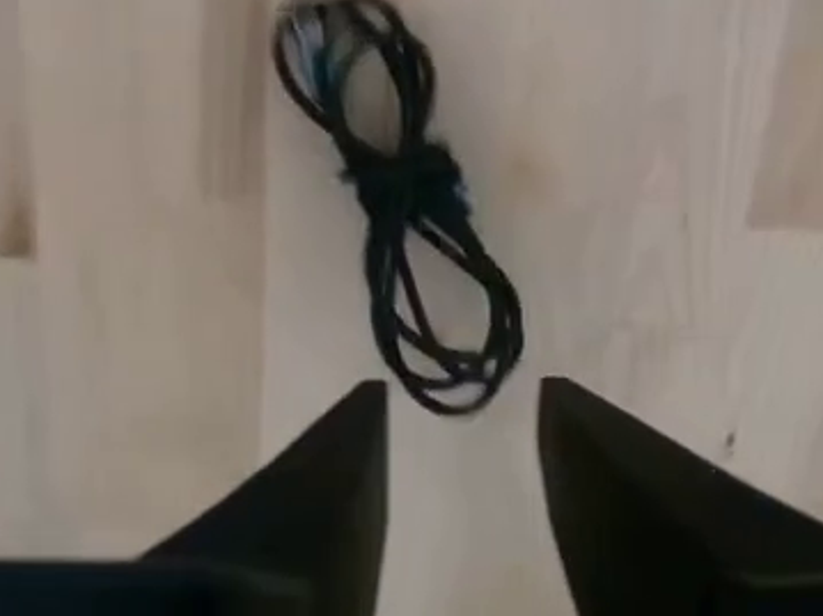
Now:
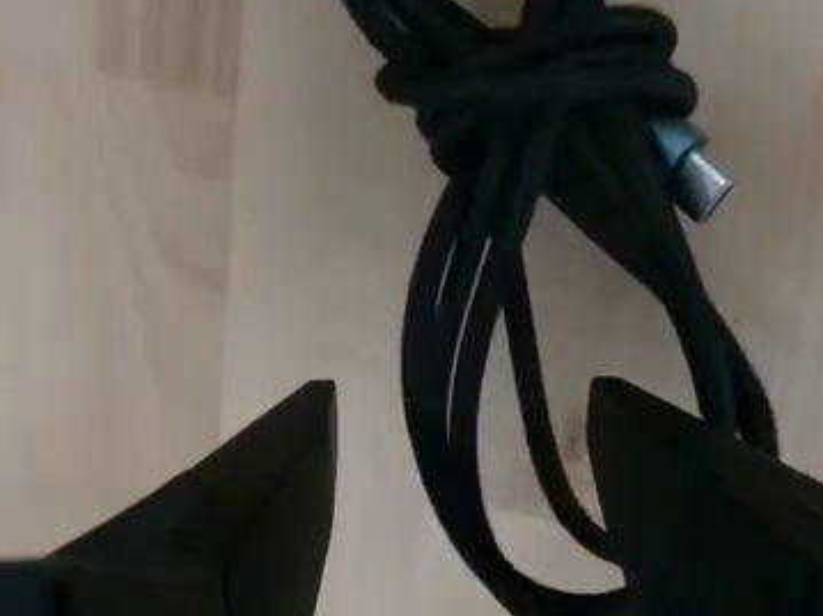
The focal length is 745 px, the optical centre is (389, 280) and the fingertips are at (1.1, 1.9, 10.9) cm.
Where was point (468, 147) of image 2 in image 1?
[380, 201]
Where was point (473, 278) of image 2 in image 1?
[385, 260]
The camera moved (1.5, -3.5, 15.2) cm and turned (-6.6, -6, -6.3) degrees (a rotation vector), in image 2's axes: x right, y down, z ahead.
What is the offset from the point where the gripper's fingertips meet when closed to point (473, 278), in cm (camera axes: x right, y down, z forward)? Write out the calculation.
Same point in image 1: (385, 260)
Lens distortion: small
Without the rotation = (385, 260) rotated by (6.6, 6, 6.3) degrees = (471, 177)
Disparity in y = 177 - 278 = -101 px
Pixels from centre = 177 - 280 = -103 px
Depth = (focal length * move down - pixels from centre * move ahead) / disparity = (745 * (-3.5) - (-103) * 15.2) / (-101) = (-2607.5 - (-1565.6)) / (-101) = -1041.9 / (-101) = 10.3 cm
Right of the camera = (x - centre x) * depth / focal length = (473 - 389) * 10.3 / 745 = 1.2 cm
Down from the camera = (y - centre y) * depth / focal length = (278 - 280) * 10.3 / 745 = 0.0 cm
Offset = (right, down, depth) - fingertips = (1.2, 0.0, 10.3) - (1.1, 1.9, 10.9) = (0.1, -1.9, -0.6) cm
Between the fingers? no
